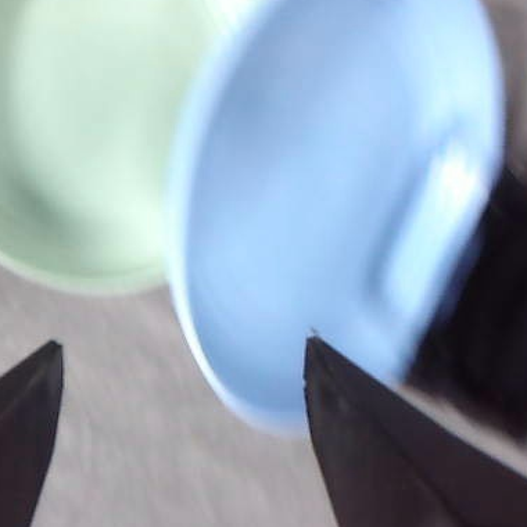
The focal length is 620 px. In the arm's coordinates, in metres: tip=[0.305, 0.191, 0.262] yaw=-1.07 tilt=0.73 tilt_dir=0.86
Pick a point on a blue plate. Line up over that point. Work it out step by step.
Blue plate: at (337, 160)
Where the gripper would land: (285, 386)
Gap right in the image ≈ 0.026 m
Gap up in the image ≈ 0.097 m
Image right, in the arm's axes = (cos(yaw), sin(yaw)) = (cos(-1.07), sin(-1.07)) = (0.480, -0.877)
Image up, in the arm's axes = (-sin(yaw), cos(yaw)) = (0.877, 0.480)
Move = gap right × image right + gap up × image up = 0.026 × (0.480, -0.877) + 0.097 × (0.877, 0.480) = (0.098, 0.024) m
New position = tip + move = (0.305, 0.191) + (0.098, 0.024) = (0.403, 0.215) m
Distance to move = √(0.098² + 0.024²) = 0.101 m
Already lined up (within 0.02 m)? 0.101 ≥ 0.02, so no
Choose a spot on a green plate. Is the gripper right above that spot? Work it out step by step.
Green plate: at (72, 11)
Where the gripper would land: (285, 386)
Gap right in the image ≈ -0.090 m
Gap up in the image ≈ 0.170 m
Image right, in the arm's axes = (cos(yaw), sin(yaw)) = (cos(-1.07), sin(-1.07)) = (0.480, -0.877)
Image up, in the arm's axes = (-sin(yaw), cos(yaw)) = (0.877, 0.480)
Move = gap right × image right + gap up × image up = -0.090 × (0.480, -0.877) + 0.170 × (0.877, 0.480) = (0.106, 0.161) m
New position = tip + move = (0.305, 0.191) + (0.106, 0.161) = (0.411, 0.352) m
Distance to move = √(0.106² + 0.161²) = 0.193 m
Lined up (within 0.02 m)? 0.193 ≥ 0.02, so no
